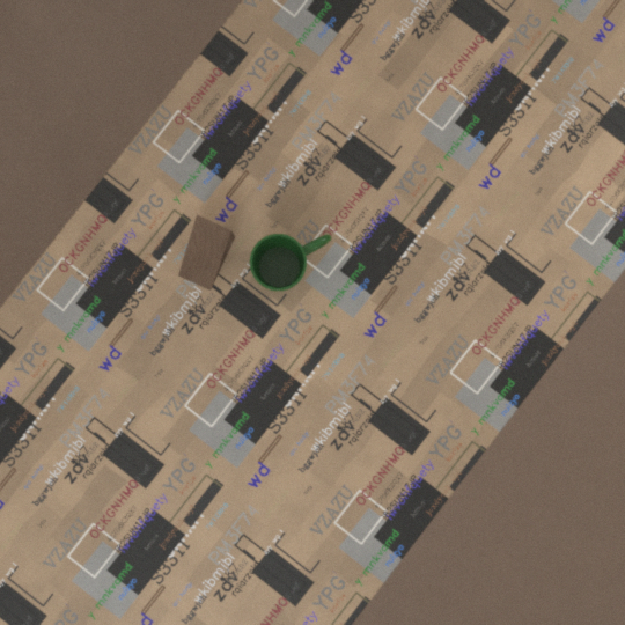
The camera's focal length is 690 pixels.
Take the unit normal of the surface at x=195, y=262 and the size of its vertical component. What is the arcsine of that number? 54°
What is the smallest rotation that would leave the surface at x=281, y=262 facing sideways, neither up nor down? 90°
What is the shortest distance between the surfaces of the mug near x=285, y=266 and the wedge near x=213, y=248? 37mm
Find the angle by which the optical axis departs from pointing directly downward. 2°
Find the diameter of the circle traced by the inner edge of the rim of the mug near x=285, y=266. 66mm
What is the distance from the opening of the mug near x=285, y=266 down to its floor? 67mm
